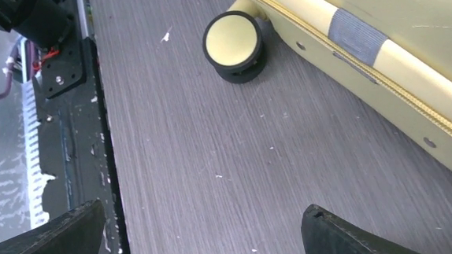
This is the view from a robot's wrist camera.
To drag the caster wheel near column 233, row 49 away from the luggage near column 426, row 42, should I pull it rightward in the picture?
No.
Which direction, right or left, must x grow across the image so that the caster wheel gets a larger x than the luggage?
Left.
